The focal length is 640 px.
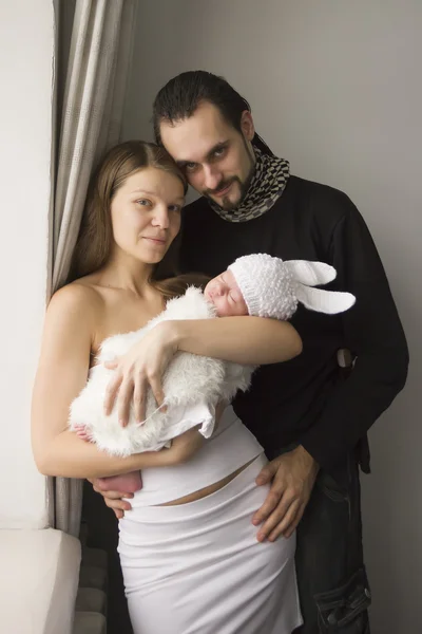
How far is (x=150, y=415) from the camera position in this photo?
1316 mm

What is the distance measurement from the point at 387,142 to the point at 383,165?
8 centimetres

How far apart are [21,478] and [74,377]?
33 cm

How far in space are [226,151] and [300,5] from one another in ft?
2.45

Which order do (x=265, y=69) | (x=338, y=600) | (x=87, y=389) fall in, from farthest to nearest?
(x=265, y=69) → (x=338, y=600) → (x=87, y=389)

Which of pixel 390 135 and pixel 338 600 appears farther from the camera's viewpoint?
pixel 390 135

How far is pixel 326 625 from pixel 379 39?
1.82 meters

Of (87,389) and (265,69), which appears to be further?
(265,69)

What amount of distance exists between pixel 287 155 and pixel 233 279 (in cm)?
92

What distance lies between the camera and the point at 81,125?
152 cm

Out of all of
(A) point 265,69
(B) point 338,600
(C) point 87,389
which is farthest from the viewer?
(A) point 265,69

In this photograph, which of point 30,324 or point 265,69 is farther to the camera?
point 265,69

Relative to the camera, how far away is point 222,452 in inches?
58.8

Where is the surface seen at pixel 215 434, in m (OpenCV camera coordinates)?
(0.01, 0.28, 1.51)

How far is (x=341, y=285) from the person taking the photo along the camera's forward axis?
1.77 meters

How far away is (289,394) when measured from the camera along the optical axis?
1768 millimetres

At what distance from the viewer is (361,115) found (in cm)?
220

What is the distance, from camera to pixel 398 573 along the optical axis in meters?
2.39

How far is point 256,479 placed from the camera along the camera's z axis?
1.55 meters

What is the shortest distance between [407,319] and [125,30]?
4.50 ft

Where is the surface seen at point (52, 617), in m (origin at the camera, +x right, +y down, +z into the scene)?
(-0.31, 0.59, 1.26)

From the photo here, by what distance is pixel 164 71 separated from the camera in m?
2.08

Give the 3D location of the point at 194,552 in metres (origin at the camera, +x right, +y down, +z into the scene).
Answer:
(-0.04, 0.53, 1.44)
